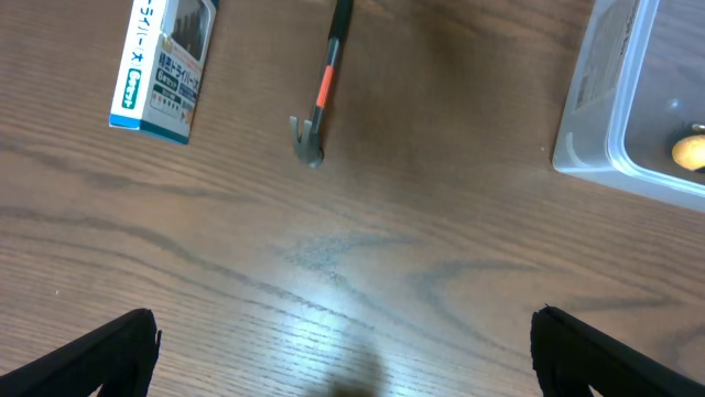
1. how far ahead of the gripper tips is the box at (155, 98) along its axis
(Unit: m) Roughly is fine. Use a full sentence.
Projected onto the approach axis, the distance from the fingertips to the box at (155, 98) comes to 0.18 m.
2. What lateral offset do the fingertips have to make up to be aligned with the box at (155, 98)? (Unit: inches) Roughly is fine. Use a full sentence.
The side-to-side move that centers the gripper on the box at (155, 98) is 5 in to the left.
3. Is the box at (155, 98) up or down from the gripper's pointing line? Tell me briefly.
Move up.
